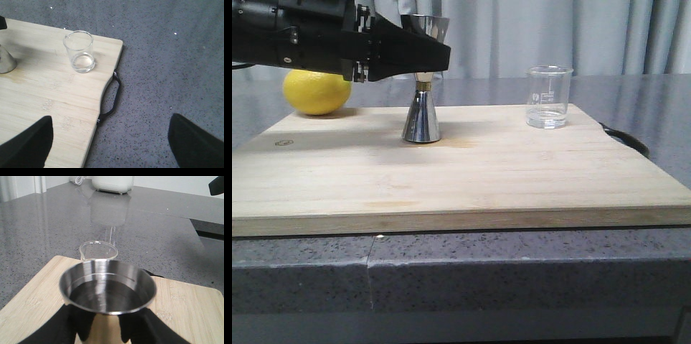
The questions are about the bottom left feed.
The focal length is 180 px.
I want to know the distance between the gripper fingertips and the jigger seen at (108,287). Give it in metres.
Approximately 0.015 m.
